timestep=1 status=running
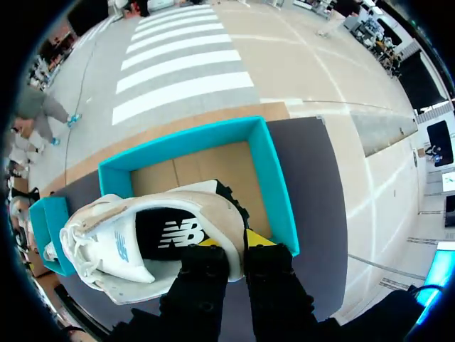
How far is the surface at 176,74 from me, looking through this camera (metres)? 1.178 m
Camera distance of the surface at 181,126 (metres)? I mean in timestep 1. 1.145 m
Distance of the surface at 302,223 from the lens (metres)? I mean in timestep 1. 0.418 m
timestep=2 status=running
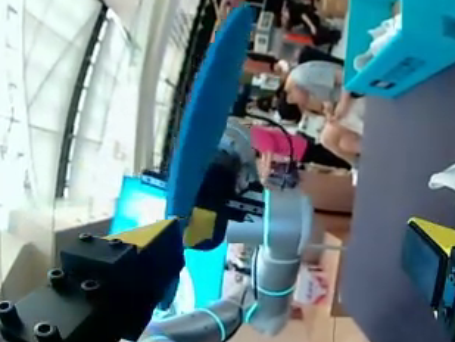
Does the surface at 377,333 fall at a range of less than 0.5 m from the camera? nope
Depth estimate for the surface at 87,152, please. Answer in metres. 6.198 m
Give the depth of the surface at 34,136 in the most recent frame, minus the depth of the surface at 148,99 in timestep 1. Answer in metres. 3.740 m
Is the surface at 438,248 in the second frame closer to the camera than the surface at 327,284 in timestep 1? yep
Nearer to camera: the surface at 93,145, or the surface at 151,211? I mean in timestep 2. the surface at 151,211
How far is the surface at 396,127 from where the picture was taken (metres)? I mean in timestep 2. 0.682 m
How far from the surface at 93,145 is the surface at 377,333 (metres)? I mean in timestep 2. 6.536 m
